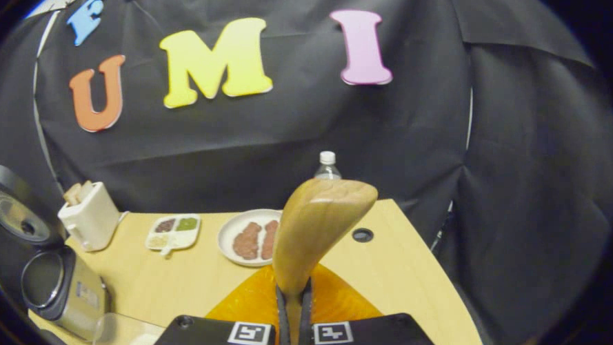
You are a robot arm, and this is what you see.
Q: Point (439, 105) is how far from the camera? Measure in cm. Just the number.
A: 70.1
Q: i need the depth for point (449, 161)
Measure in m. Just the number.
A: 0.789
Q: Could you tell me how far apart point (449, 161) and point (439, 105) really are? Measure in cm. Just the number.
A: 26.8
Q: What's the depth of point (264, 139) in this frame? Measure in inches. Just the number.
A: 26.9
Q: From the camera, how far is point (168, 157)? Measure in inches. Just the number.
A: 25.7
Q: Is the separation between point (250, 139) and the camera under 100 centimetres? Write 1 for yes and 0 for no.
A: 1
